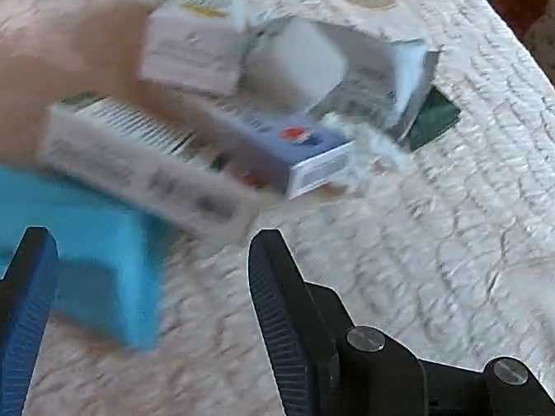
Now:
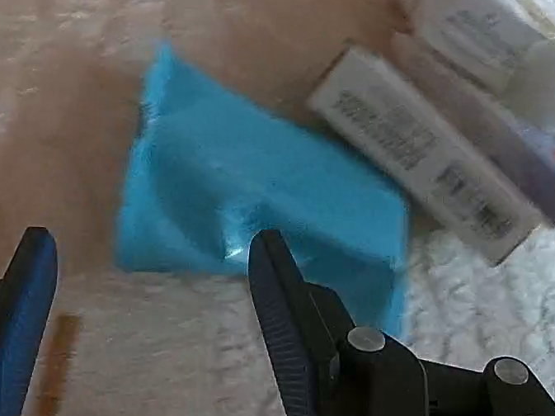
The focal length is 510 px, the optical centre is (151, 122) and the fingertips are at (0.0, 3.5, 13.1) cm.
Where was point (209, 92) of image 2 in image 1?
out of view
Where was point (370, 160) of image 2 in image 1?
[93, 187]
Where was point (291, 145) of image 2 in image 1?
[26, 191]
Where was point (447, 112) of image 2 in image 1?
[184, 128]
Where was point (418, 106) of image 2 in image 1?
[130, 132]
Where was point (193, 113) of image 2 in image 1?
out of view
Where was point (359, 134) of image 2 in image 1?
[78, 170]
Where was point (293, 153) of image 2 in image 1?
[26, 197]
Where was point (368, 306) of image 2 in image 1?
[95, 299]
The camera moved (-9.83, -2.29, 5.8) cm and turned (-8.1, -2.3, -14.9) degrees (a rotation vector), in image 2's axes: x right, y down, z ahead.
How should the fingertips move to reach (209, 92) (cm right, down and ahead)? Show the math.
Same point in image 1: out of view, so can't triangulate
Depth by eye ≈ 17.9 cm
Right of the camera = (x − centre x) × depth ÷ focal length = (209 − 151) × 17.9 ÷ 510 = 2.0 cm
Down from the camera = (y − centre y) × depth ÷ focal length = (92 − 122) × 17.9 ÷ 510 = -1.1 cm
From the fingertips = (right, down, depth) − fingertips = (2.0, -1.1, 17.9) − (0.0, 3.5, 13.1) = (2.0, -4.6, 4.8) cm
Between the fingers? no
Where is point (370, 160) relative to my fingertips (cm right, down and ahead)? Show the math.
Same point in image 1: (93, 187)
Lens distortion: large, but it has little effect on this depth
With the camera's turn undone = (93, 187) rotated by (8.1, 2.3, 14.9) degrees = (108, 101)
Shift in x = 108 − 370 = -262 px
Pixels from centre = 108 − 151 = -43 px
Depth = (focal length × move right − pixels from centre × move ahead) ÷ shift = (510 × (-9.83) − (-43) × 5.8) ÷ (-262) = (-5013.3 − (-249.4)) ÷ (-262) = -4763.9 ÷ (-262) = 18.2 cm
Right of the camera ≈ 8.4 cm
Down from the camera ≈ 1.5 cm
From the fingertips = (right, down, depth) − fingertips = (8.4, 1.5, 18.2) − (0.0, 3.5, 13.1) = (8.4, -2.0, 5.1) cm
Between the fingers? no
